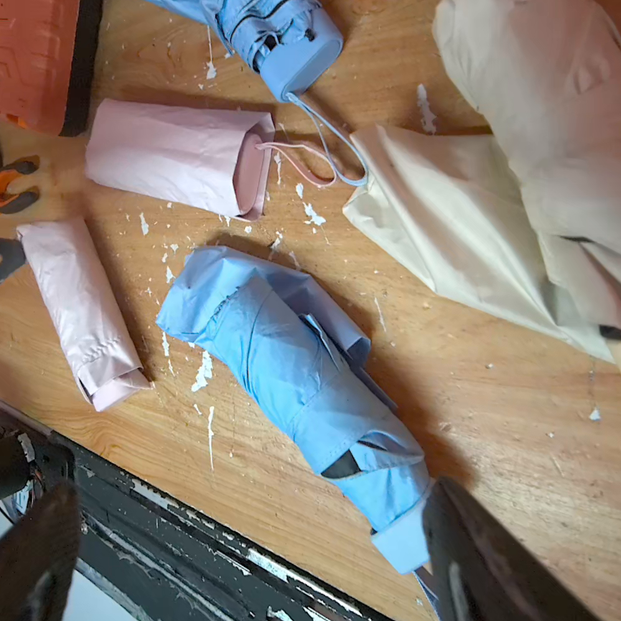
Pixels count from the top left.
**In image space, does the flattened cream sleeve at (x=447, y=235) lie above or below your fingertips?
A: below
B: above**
B

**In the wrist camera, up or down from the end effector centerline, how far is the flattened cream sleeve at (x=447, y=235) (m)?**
0.004 m up

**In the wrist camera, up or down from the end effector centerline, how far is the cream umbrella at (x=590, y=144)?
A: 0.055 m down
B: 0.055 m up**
B

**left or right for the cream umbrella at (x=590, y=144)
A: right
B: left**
A

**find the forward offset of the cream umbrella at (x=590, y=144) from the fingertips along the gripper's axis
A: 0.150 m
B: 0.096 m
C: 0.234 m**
B

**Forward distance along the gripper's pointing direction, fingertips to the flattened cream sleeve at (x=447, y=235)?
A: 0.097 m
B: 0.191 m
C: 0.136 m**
C

